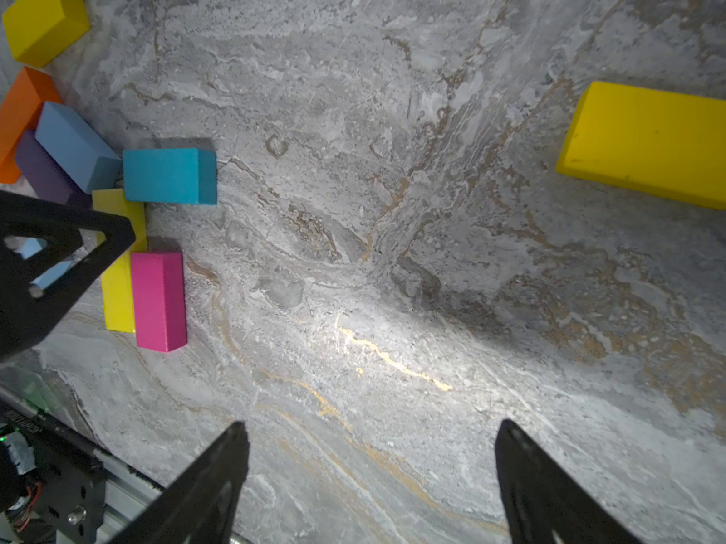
With respect to the gripper tips, the lateral displacement of the long yellow block at (108, 199) is 175 millimeters left.
The axial distance from the jaws to the long yellow block at (108, 199) is 132 millimeters.
Ignoring sideways offset, the purple block at (54, 186) is ahead of the fingertips along the gripper's axis by 149 millimeters.
The lateral and vertical move bringing the gripper in line with the purple block at (54, 186) is 226 millimeters left and 39 millimeters up.
